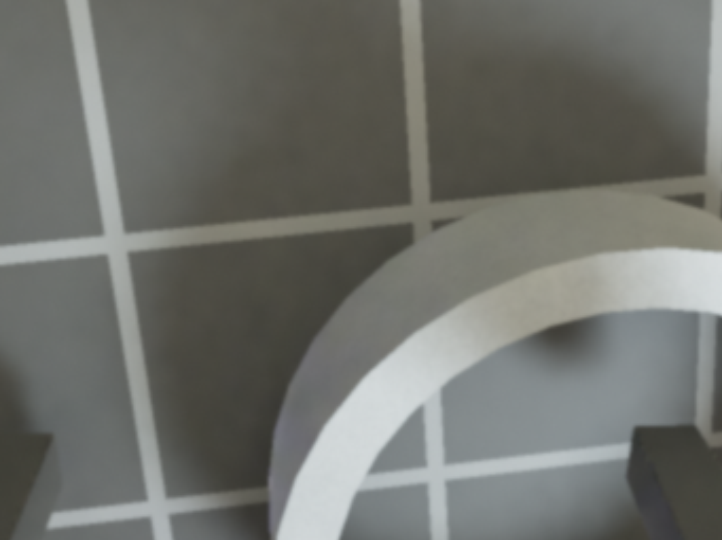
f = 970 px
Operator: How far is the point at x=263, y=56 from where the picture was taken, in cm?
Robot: Depth: 12.4 cm.
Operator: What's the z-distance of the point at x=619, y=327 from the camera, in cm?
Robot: 14.4 cm or so.
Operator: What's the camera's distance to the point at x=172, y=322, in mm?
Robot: I'd say 136 mm.
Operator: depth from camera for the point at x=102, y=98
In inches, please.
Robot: About 4.9 in from the camera.
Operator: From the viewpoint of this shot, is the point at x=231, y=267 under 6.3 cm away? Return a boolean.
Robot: False
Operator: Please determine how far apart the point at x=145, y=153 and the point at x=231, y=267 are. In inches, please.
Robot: Best guess: 0.8 in.
